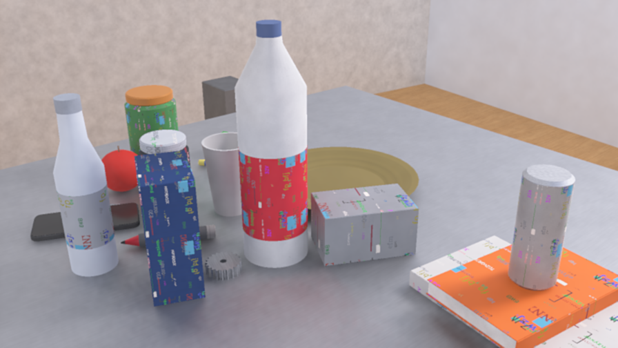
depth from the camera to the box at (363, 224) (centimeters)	81
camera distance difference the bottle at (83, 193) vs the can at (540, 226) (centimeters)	10
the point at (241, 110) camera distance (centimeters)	75
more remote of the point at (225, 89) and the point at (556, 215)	point at (225, 89)
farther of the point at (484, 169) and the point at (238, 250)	point at (484, 169)
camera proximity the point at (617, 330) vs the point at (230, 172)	point at (617, 330)
